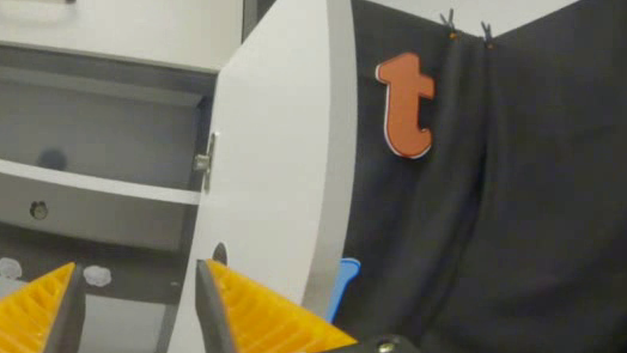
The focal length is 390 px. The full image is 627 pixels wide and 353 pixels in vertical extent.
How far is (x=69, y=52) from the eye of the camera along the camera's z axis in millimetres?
317

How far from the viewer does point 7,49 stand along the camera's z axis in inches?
11.49

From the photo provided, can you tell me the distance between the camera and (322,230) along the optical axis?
0.511ft

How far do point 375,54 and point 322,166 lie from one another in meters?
0.757

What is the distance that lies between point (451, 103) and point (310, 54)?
31.59 inches

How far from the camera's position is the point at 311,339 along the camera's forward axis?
10.4 centimetres

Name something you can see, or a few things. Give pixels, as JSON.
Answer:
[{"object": "open cabinet", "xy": [38, 168]}]

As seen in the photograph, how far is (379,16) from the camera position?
2.904 feet

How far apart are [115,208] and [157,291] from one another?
18.9cm

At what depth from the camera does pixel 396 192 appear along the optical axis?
0.834 metres

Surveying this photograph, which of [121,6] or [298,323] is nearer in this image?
[298,323]

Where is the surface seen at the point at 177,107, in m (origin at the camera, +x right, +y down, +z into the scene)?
(-0.235, -0.137, 0.626)

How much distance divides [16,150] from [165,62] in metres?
0.385

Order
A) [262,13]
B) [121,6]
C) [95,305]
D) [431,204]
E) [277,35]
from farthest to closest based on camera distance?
[431,204]
[262,13]
[95,305]
[121,6]
[277,35]

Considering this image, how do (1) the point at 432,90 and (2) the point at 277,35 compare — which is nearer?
(2) the point at 277,35

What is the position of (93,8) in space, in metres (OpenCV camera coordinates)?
(-0.227, -0.207, 0.327)

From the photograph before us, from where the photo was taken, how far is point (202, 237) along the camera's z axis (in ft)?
1.136

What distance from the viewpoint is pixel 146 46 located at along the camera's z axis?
35.0 centimetres
